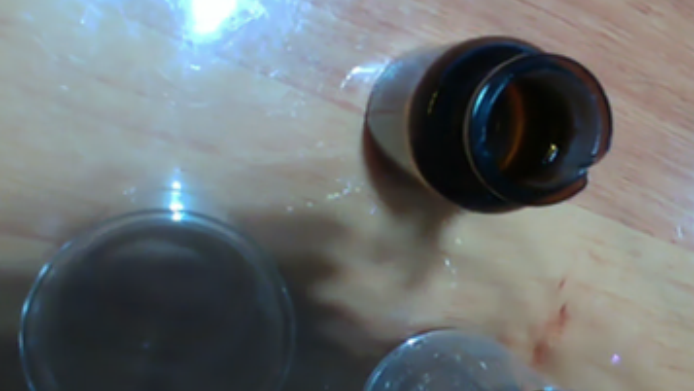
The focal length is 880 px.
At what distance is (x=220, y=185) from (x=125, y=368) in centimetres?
7.6

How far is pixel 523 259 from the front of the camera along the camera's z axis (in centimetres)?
35.4

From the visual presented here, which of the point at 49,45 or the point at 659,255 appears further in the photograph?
the point at 659,255

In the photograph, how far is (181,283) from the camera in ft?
1.080

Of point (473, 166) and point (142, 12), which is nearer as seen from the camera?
point (473, 166)

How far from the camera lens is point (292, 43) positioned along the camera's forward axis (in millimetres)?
327

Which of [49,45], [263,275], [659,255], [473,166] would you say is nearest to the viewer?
[473,166]

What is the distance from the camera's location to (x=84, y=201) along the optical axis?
1.048 feet

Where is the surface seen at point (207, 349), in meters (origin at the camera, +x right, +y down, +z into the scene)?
(-0.053, 0.058, 0.333)

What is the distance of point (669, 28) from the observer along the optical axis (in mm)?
355

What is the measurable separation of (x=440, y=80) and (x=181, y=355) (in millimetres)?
149

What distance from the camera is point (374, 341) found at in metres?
0.346

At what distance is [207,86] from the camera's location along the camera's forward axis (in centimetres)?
32.3

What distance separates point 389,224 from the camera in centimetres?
34.2

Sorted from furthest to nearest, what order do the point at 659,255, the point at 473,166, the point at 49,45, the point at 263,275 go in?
the point at 659,255, the point at 263,275, the point at 49,45, the point at 473,166

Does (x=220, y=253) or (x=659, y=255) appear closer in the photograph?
(x=220, y=253)

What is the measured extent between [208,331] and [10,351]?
0.070 m

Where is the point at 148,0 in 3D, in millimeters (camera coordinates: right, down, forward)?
(-70, -69, 316)

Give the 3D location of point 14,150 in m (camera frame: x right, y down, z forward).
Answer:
(-0.116, -0.015, 0.313)

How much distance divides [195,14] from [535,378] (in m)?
0.197

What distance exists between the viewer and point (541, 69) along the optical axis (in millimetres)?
238

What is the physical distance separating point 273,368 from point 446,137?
0.134 metres

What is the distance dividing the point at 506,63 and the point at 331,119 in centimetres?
10.8
